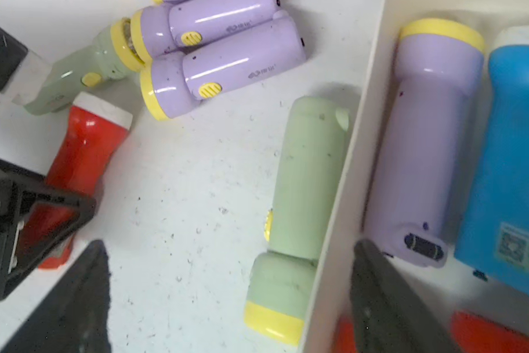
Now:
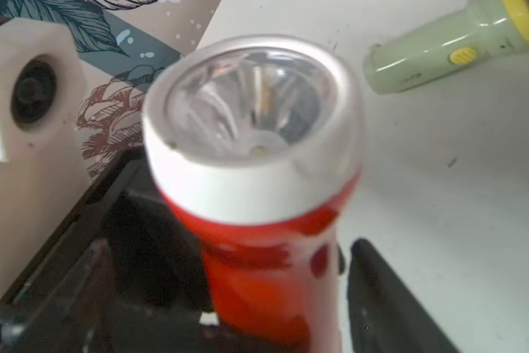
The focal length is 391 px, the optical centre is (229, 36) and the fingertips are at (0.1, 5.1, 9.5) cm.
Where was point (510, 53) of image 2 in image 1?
[119, 76]
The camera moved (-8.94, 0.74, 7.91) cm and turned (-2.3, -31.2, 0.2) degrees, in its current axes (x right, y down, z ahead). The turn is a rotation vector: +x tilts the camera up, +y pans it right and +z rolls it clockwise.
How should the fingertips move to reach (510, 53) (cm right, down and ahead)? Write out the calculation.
Same point in image 1: (119, 76)
Lens distortion: small
Without the rotation = (119, 76) rotated by (2.3, 31.2, -0.2) degrees = (337, 60)
Disparity in x = 337 - 510 = -173 px
Pixels from centre = 337 - 229 = 108 px
Depth = (focal length * move right - pixels from centre * move ahead) / disparity = (391 * (-8.94) - 108 * 7.91) / (-173) = (-3495.54 - 854.28) / (-173) = -4349.82 / (-173) = 25.1 cm
Right of the camera = (x - centre x) * depth / focal length = (510 - 229) * 25.1 / 391 = 18.0 cm
Down from the camera = (y - centre y) * depth / focal length = (53 - 36) * 25.1 / 391 = 1.1 cm
From the fingertips = (right, down, depth) - fingertips = (18.0, 1.1, 25.1) - (0.1, 5.1, 9.5) = (17.9, -4.0, 15.6) cm
Between the fingers? no
